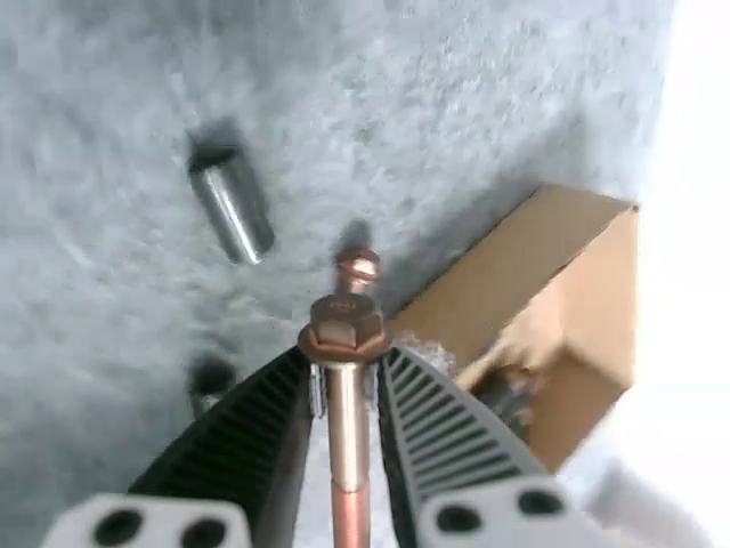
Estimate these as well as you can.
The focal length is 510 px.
### What distance separates the sleeve at pixel [230, 206] from the camera (mm)?
163 millimeters.

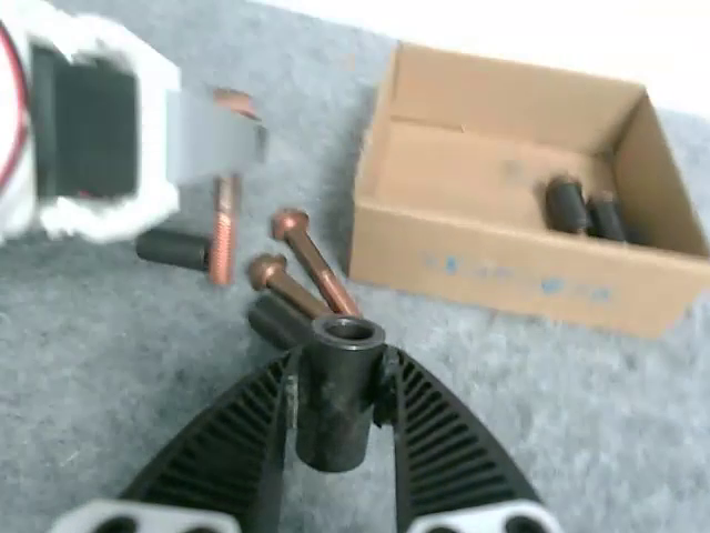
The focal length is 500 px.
### What distance separates the black sleeve at pixel [336, 401] from the camera (mm)?
117 millimeters.

